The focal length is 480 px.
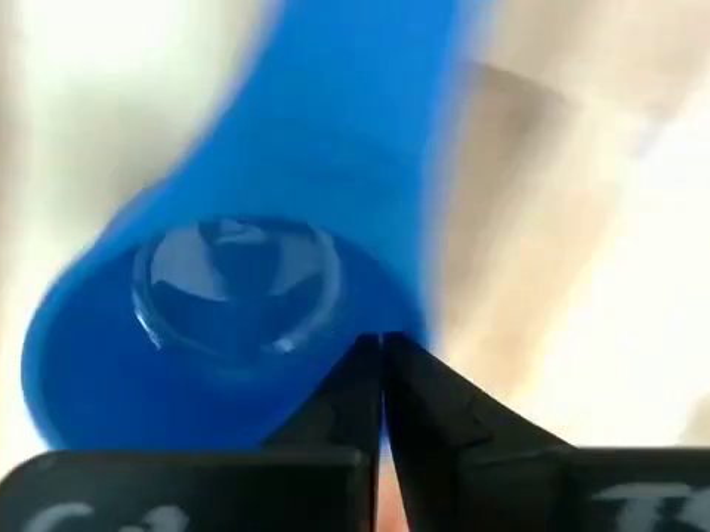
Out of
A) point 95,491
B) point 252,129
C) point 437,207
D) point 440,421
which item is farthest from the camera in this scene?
point 437,207

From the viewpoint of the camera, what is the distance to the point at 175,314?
13.8 cm

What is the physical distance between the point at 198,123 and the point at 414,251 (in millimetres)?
73

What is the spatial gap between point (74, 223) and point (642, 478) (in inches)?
5.17

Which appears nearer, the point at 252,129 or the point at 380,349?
the point at 380,349

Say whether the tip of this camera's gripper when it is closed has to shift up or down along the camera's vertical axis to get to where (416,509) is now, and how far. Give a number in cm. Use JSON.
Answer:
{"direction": "down", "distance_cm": 2.0}

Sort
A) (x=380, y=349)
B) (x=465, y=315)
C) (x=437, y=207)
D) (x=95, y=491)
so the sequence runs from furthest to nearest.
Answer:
(x=465, y=315), (x=437, y=207), (x=380, y=349), (x=95, y=491)

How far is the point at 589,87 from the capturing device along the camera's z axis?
0.14 m

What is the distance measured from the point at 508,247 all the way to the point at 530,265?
1.2cm

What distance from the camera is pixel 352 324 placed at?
6.01 inches

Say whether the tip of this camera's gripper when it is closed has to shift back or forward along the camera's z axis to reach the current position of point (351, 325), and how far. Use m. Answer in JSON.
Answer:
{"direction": "forward", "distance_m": 0.043}

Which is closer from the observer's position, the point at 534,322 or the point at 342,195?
the point at 342,195

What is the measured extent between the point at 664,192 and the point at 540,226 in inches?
1.81

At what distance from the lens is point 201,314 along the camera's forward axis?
0.14m

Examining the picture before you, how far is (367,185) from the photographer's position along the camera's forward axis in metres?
0.14

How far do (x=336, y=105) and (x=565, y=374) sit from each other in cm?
14.4

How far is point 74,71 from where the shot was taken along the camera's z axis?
0.352ft

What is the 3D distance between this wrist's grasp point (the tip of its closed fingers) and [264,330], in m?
0.05

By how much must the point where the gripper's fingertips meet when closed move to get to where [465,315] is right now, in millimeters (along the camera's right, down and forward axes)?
(33, -3, 59)

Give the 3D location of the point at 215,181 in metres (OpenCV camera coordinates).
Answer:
(-0.036, -0.022, 0.123)

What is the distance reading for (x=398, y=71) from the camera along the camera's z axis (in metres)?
0.12

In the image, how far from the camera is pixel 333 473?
3.4 cm

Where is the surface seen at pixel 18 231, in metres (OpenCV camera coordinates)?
(-0.087, -0.009, 0.120)

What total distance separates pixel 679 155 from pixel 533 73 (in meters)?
0.07

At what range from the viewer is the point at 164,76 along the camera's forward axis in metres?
0.11

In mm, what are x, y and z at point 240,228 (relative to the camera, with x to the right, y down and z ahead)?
(-32, -10, 131)
